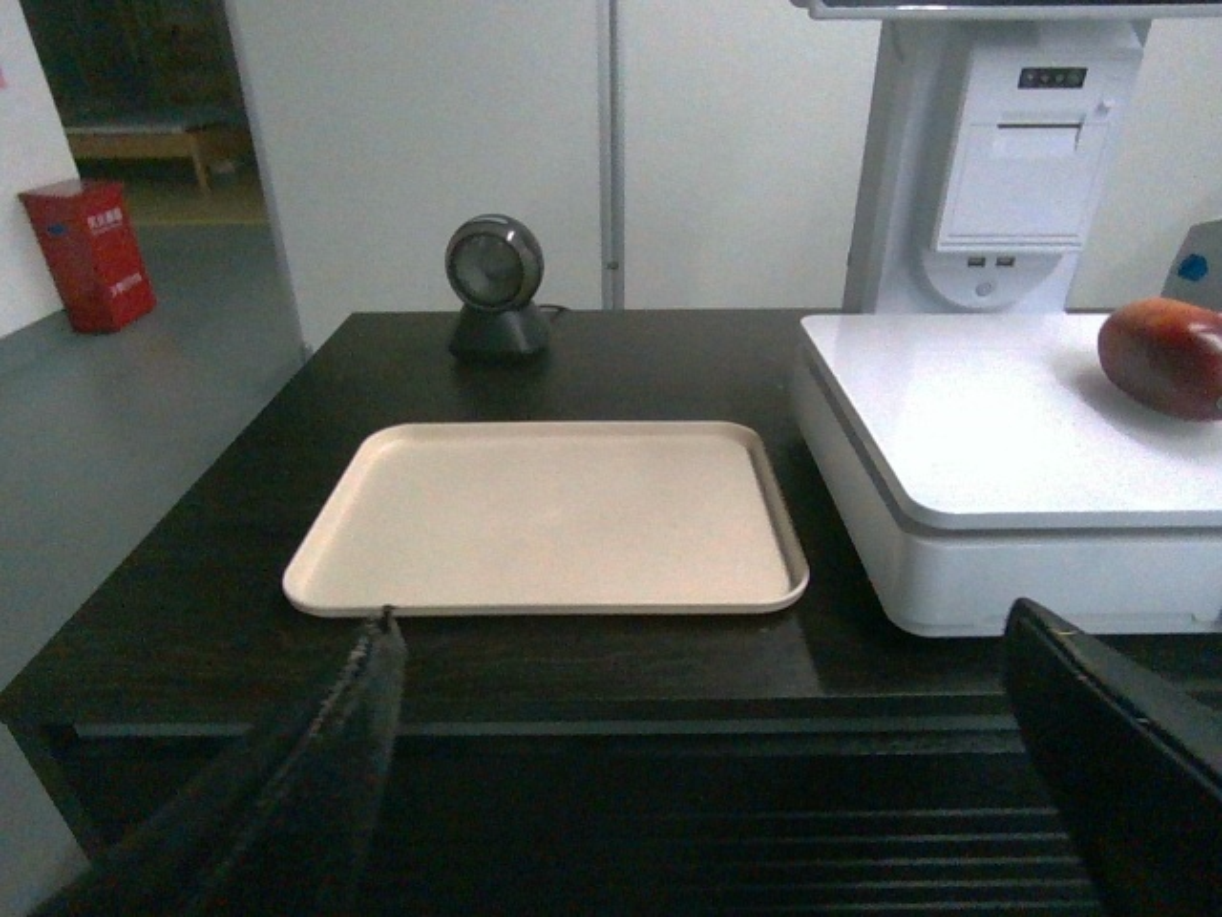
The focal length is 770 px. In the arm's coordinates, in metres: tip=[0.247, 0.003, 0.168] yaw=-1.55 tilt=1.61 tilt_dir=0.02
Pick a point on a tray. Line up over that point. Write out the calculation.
Tray: at (447, 516)
Spot straight below the gripper: below the image
Offset right in the image ~ -0.126 m
Offset up in the image ~ 0.363 m
Image right, in the arm's axes = (cos(yaw), sin(yaw)) = (cos(-1.55), sin(-1.55)) = (0.021, -1.000)
Image up, in the arm's axes = (-sin(yaw), cos(yaw)) = (1.000, 0.021)
Move = offset right * image right + offset up * image up = -0.126 * (0.021, -1.000) + 0.363 * (1.000, 0.021) = (0.360, 0.134) m
Goal = tip + move = (0.247, 0.003) + (0.360, 0.134) = (0.607, 0.137) m
Length of the move = sqrt(0.360**2 + 0.134**2) = 0.384 m
Lined up before moving (within 0.02 m)? 0.384 >= 0.02, so no
